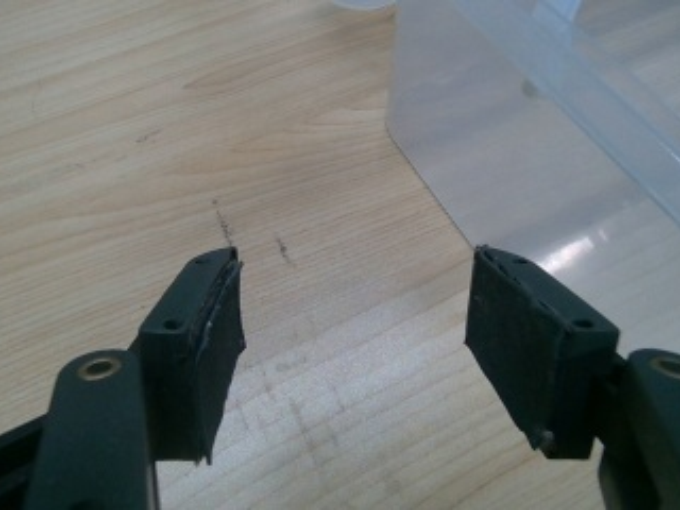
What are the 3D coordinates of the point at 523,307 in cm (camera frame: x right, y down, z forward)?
(3.2, 0.9, 8.3)

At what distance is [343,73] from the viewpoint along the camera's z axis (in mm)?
256

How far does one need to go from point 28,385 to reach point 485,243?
19.5cm

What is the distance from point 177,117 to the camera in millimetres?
240

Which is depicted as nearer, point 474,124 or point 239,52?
point 474,124

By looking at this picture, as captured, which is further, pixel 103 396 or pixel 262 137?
pixel 262 137

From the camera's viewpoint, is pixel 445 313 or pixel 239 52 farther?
pixel 239 52

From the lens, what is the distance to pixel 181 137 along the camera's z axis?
0.767ft

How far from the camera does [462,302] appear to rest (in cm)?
19.3

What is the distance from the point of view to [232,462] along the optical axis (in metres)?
0.16

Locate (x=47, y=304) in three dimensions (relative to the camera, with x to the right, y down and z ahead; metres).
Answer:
(-0.126, 0.022, 0.190)

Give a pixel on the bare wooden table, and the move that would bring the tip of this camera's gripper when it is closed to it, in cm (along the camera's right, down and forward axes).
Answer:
(49, 137), offset (-15.6, -7.0, 11.9)

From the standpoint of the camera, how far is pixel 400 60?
0.20 metres

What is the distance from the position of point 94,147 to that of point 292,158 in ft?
0.34

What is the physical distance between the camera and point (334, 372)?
0.587ft

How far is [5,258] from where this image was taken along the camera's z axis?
0.20 m

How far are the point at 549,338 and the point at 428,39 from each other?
14.3 centimetres

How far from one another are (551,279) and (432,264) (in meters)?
0.11
